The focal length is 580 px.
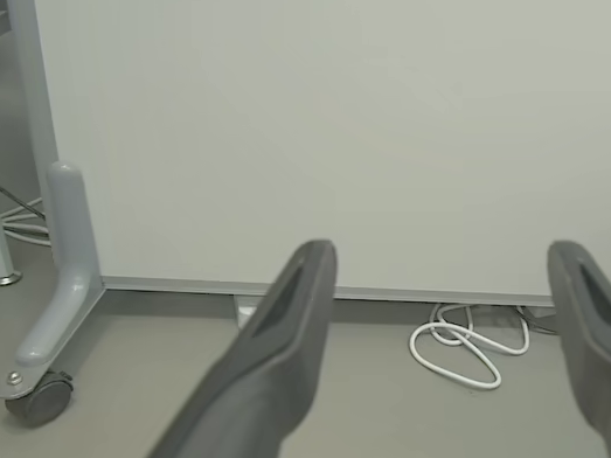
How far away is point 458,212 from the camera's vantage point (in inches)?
29.28

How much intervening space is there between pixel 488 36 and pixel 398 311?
17.79 inches

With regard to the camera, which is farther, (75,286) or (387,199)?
(75,286)

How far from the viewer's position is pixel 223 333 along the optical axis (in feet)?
2.839

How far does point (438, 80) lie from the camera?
0.659 meters

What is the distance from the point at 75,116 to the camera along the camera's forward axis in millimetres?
742

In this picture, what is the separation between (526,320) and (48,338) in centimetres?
64.6

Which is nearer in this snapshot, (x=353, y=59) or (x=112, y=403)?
(x=353, y=59)

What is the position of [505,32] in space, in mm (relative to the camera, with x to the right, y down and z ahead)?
(225, -228, 620)

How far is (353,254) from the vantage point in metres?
0.794

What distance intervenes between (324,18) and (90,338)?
533 millimetres

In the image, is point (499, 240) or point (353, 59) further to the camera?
point (499, 240)

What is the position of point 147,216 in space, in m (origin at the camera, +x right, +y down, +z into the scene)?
(-0.192, -0.016, 0.801)

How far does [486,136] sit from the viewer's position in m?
0.685

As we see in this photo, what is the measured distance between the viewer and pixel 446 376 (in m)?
0.773

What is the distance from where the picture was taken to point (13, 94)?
166.5cm

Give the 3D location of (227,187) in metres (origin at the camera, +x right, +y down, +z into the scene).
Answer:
(-0.093, -0.053, 0.766)

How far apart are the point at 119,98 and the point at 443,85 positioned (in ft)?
1.220

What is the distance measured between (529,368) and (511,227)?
0.212 m

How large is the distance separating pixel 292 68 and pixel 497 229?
13.30 inches

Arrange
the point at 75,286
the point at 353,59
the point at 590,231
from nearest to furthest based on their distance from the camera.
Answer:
the point at 353,59 < the point at 590,231 < the point at 75,286

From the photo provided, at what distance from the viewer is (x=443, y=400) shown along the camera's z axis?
0.738 meters

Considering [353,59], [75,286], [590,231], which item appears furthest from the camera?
[75,286]
